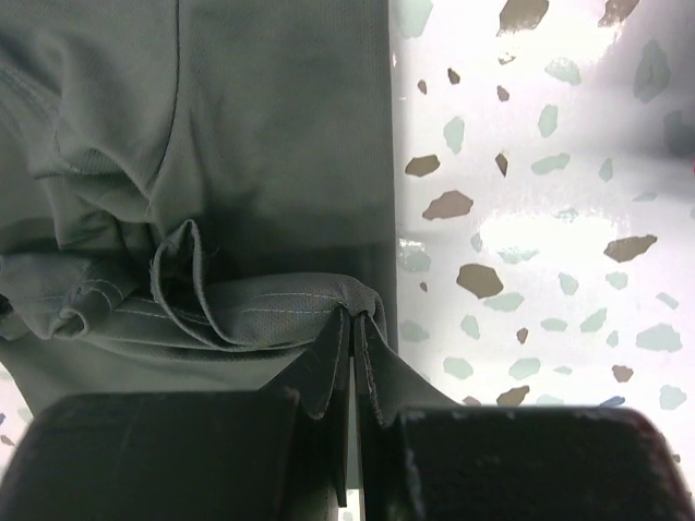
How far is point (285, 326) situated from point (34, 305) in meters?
0.119

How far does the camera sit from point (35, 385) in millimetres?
236

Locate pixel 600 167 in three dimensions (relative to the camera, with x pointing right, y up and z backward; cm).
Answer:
(9.9, 3.6, -16.4)

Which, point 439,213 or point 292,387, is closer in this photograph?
point 292,387

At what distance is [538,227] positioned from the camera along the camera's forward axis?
0.584 feet

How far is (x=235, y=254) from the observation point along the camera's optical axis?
193 millimetres

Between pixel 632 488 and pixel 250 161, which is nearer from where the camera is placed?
pixel 632 488

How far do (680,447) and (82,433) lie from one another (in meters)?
0.274

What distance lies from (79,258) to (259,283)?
0.085 meters

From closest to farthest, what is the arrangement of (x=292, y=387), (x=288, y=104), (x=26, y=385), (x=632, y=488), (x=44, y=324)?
(x=632, y=488)
(x=292, y=387)
(x=288, y=104)
(x=44, y=324)
(x=26, y=385)

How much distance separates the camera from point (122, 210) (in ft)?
0.579

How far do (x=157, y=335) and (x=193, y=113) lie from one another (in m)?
0.089

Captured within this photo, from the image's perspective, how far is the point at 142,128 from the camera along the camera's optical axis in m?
0.159

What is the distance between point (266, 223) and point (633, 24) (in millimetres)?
153

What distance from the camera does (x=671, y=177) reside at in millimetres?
162

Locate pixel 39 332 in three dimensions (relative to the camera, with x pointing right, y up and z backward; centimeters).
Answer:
(-13.5, -3.2, -18.9)

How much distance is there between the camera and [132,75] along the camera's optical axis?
0.160m

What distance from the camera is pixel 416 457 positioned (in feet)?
0.101

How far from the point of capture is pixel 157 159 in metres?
0.163

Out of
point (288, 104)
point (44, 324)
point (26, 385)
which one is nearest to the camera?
point (288, 104)

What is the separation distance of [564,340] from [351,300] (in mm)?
112

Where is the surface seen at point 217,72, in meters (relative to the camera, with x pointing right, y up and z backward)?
(-0.049, 0.071, -0.162)
